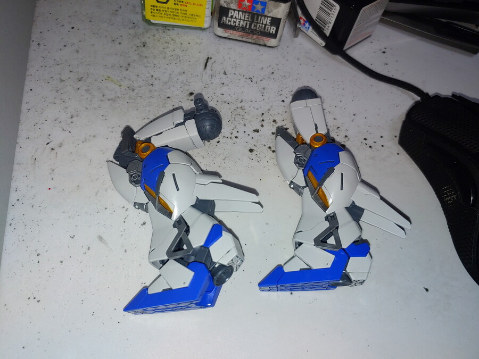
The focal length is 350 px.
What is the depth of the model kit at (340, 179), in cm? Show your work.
Edge pixels: (308, 86), (308, 290)
True span ≈ 9.4 cm
Span in the image = 290 - 86 = 204 px
Depth = focal length * true span / span in the image = 350 * 9.4 / 204 = 16.1 cm
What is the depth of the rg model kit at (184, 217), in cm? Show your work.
Edge pixels: (198, 93), (198, 309)
True span ≈ 9.0 cm
Span in the image = 309 - 93 = 216 px
Depth = focal length * true span / span in the image = 350 * 9.0 / 216 = 14.6 cm
